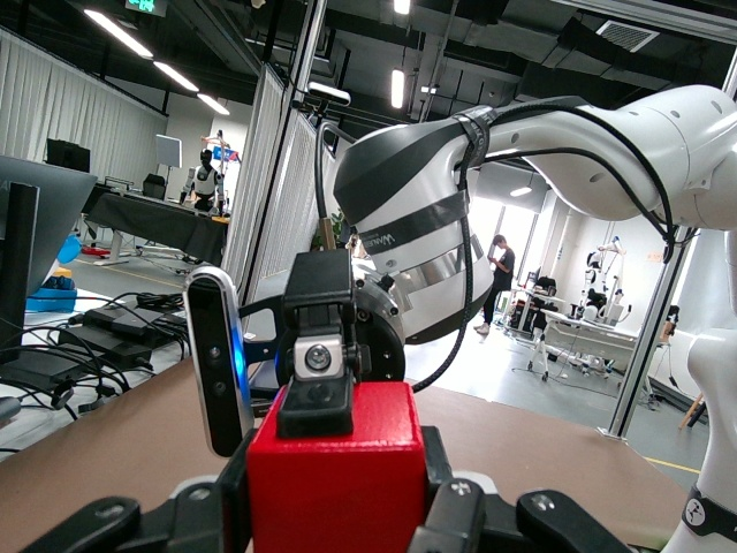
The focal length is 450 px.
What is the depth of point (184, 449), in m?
0.72
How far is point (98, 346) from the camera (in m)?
0.94
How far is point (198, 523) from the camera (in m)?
0.10
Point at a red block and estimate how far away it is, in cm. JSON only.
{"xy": [341, 494], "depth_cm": 12.6}
